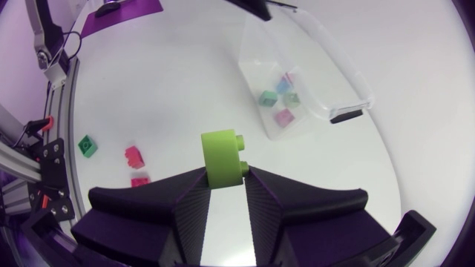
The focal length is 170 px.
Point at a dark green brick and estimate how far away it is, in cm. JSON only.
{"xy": [88, 145], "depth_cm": 23.9}
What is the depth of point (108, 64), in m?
0.347
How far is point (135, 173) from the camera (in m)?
0.260
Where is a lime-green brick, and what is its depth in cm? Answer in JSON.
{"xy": [222, 157], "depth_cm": 9.3}
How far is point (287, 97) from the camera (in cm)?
24.7
